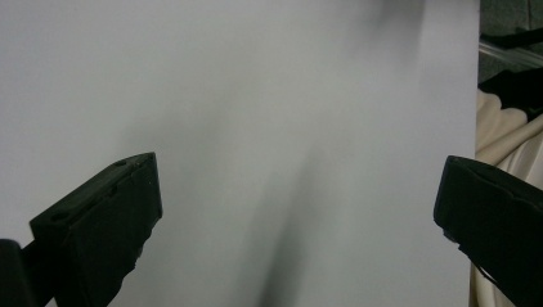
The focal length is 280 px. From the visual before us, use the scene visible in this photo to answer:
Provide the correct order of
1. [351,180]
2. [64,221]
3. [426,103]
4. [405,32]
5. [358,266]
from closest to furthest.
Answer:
[64,221] → [358,266] → [351,180] → [426,103] → [405,32]

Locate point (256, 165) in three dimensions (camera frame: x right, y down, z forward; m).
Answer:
(-0.010, 0.008, 0.183)

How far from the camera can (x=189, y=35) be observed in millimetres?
218

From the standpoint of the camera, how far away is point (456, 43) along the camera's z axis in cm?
24.8

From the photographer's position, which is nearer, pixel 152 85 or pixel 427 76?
pixel 152 85

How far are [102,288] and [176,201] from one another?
4.11 inches

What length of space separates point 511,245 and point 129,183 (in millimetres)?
96

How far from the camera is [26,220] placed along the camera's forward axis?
0.503 feet

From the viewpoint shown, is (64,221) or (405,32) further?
(405,32)

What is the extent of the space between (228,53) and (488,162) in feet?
0.839

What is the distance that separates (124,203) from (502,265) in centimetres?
9.6

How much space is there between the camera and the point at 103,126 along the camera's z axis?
0.180m

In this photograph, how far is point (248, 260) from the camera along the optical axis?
15.9 cm

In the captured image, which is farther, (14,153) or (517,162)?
(517,162)

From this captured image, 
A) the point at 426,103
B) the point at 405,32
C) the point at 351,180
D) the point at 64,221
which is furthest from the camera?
the point at 405,32

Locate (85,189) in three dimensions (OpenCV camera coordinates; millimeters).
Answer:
(-46, 9, 69)

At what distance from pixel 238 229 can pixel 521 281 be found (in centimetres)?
12.9

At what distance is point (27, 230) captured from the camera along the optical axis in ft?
0.496

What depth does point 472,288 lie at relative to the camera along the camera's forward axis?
0.204 metres

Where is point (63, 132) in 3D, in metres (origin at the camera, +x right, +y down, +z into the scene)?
(-0.131, -0.013, 0.175)

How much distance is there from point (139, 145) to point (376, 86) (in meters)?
0.178

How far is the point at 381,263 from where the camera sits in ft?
0.551

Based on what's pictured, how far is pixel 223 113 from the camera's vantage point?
0.638ft
